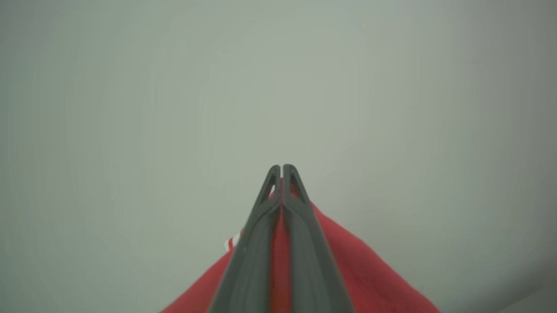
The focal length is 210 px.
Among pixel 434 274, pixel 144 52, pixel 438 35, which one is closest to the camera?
pixel 144 52

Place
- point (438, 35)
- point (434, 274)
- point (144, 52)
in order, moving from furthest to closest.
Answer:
point (434, 274) > point (438, 35) > point (144, 52)

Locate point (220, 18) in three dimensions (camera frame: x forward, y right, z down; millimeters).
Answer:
(394, -114, -283)

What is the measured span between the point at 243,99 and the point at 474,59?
1.648ft

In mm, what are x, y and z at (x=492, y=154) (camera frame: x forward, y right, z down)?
(463, 488, -24)

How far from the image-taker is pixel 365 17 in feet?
1.343

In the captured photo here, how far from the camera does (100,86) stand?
0.379m

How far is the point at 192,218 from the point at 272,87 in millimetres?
315

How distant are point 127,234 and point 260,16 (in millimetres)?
517

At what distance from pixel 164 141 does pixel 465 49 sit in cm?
66.1

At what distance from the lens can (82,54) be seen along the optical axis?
356 millimetres

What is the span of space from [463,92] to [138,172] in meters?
0.708

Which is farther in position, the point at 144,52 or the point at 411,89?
the point at 411,89

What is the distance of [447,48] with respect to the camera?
428mm

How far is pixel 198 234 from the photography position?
43.7 cm

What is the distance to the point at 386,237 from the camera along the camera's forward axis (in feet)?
1.518

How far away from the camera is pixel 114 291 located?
0.436m

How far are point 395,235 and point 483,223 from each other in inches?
8.83

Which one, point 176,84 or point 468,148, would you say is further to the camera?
point 468,148

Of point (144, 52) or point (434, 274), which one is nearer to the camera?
point (144, 52)

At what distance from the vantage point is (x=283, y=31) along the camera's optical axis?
0.403 metres

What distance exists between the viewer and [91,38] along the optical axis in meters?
0.355

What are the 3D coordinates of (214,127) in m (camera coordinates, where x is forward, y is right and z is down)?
(0.418, -0.131, -0.076)
